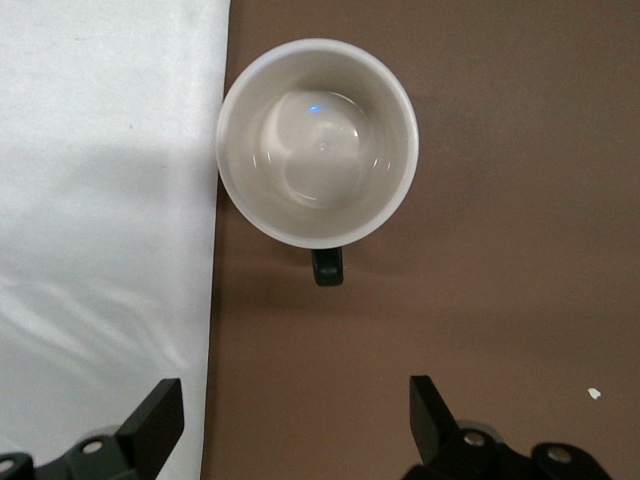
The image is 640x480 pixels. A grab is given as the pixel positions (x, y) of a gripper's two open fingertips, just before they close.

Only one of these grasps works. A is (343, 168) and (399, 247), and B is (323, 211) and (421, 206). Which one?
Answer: A

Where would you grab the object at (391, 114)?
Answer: [[305, 146], [391, 221]]

